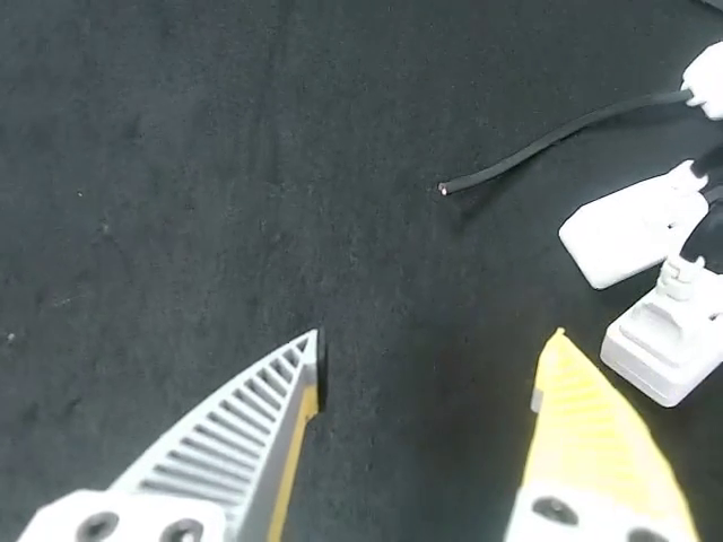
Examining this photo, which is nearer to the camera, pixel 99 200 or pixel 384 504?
pixel 384 504

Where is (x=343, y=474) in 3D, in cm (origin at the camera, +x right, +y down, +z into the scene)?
(-0.5, 6.6, 16.7)

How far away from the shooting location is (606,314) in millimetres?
186

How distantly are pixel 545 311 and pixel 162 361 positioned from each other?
0.451ft

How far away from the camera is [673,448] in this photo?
0.563 feet

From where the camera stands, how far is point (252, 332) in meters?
0.182

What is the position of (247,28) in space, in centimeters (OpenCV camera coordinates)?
(-5.0, -10.8, 22.7)

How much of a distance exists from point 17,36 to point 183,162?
102 mm

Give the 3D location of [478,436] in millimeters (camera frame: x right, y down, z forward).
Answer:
(40, 55, 172)

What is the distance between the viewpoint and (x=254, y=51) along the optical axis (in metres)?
0.223

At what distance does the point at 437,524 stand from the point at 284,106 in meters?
0.168

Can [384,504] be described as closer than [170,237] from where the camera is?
Yes

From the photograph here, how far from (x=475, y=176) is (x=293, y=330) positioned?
0.089 m

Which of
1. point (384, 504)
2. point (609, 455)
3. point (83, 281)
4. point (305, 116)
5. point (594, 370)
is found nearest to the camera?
point (609, 455)

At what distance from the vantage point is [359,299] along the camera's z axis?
0.187m

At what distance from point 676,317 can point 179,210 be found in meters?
0.174

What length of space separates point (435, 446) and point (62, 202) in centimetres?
16.6

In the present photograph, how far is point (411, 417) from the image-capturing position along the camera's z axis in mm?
173

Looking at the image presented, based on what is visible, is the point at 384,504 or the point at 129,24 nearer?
the point at 384,504

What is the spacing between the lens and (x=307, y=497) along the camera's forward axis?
16.5 cm

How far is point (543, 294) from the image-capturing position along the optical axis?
0.188m

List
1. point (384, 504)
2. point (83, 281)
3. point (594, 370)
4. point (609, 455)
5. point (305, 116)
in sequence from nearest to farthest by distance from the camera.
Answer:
point (609, 455) < point (594, 370) < point (384, 504) < point (83, 281) < point (305, 116)

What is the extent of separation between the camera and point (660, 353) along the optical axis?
157 millimetres
